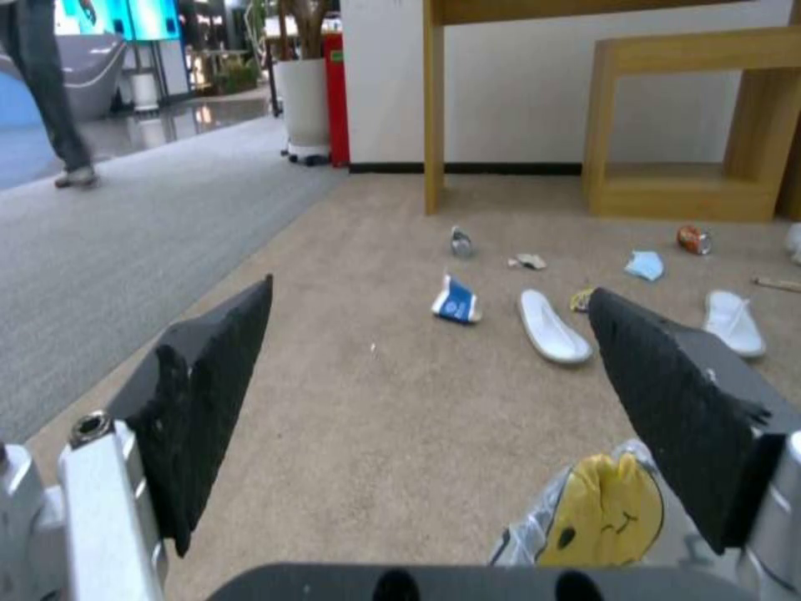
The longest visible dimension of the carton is 11.2 centimetres.
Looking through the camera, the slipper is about 92.1 centimetres away.
